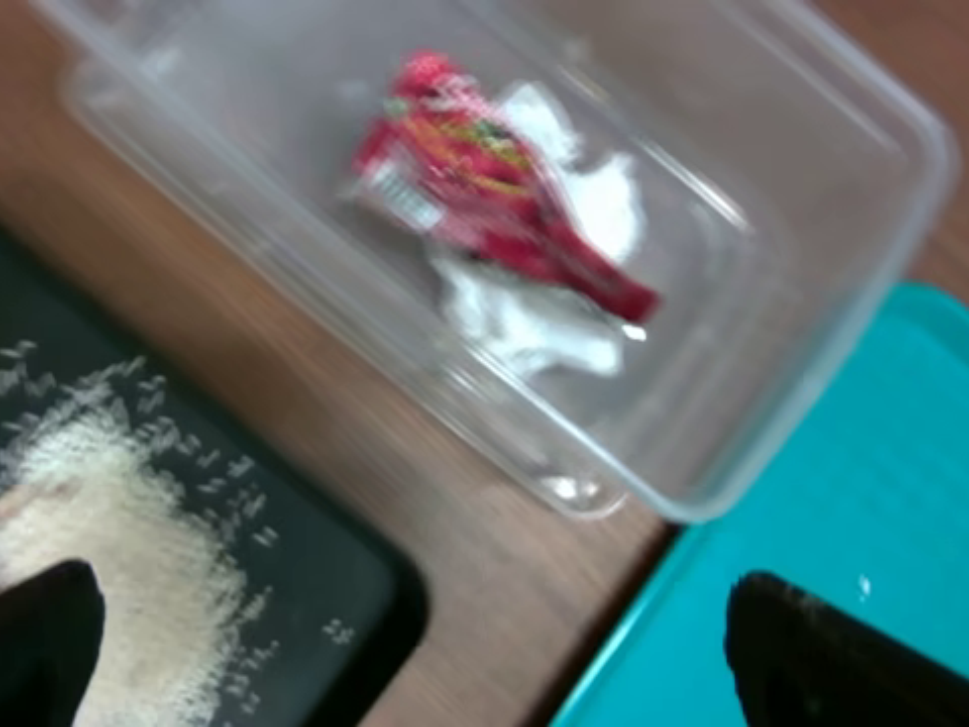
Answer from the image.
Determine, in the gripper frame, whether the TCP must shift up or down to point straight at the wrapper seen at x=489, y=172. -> The gripper should go up.
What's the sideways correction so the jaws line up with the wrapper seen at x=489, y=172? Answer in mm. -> My estimate is 27 mm right.
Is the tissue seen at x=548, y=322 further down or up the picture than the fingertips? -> In the picture, the tissue seen at x=548, y=322 appears further up.
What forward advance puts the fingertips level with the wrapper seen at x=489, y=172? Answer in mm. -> It's 187 mm.
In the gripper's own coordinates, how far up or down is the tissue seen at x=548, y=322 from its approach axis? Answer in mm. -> Move 29 mm down.
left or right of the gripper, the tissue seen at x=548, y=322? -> The tissue seen at x=548, y=322? right.
